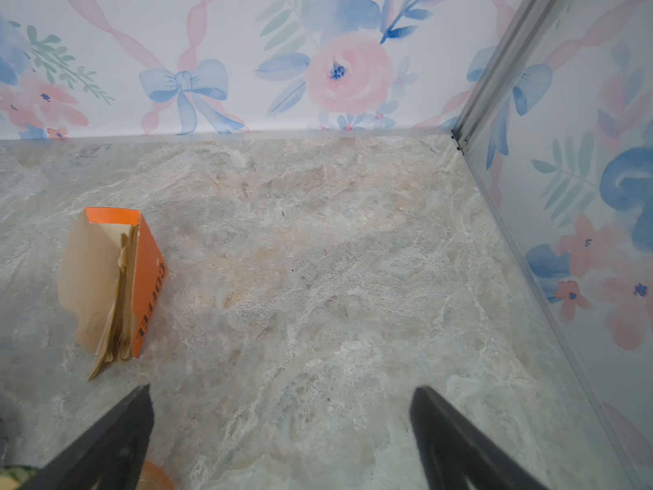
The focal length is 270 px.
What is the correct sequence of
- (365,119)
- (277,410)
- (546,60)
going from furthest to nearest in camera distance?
1. (365,119)
2. (546,60)
3. (277,410)

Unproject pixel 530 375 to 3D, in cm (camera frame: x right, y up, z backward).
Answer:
(21.8, -13.4, -34.1)

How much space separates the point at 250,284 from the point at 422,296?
220mm

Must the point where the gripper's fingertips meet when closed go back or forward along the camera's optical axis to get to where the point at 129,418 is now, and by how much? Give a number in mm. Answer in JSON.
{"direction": "back", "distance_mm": 22}

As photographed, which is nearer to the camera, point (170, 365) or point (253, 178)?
point (170, 365)

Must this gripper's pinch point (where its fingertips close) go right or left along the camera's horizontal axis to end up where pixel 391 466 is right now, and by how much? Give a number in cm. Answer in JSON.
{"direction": "right", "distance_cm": 7.6}

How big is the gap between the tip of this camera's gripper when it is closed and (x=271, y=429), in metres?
0.22

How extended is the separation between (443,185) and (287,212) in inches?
10.07

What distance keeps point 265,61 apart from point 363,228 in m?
0.29

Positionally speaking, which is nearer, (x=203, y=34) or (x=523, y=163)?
(x=203, y=34)

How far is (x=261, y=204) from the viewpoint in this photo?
41.3cm

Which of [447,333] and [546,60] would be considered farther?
[546,60]

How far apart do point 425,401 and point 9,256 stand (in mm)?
518

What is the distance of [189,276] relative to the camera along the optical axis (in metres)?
0.34

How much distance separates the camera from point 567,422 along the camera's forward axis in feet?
1.06

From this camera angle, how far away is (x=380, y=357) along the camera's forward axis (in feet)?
1.07

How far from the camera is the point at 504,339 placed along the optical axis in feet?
1.18

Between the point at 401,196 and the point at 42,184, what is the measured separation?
579 millimetres

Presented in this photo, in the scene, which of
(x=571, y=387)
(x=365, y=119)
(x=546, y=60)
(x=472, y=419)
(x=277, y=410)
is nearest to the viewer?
(x=277, y=410)

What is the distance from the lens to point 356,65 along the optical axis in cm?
46.1

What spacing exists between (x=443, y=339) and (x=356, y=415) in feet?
0.44

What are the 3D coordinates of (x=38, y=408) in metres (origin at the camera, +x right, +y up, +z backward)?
(-0.301, -0.162, -0.242)

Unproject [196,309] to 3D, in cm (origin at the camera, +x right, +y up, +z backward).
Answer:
(-16.2, -7.5, -31.8)

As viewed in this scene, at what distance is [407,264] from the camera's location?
393 millimetres

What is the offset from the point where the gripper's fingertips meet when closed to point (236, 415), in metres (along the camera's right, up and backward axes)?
(-0.077, -0.114, -0.179)

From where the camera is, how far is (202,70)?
419 millimetres

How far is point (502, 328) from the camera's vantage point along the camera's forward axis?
364 millimetres
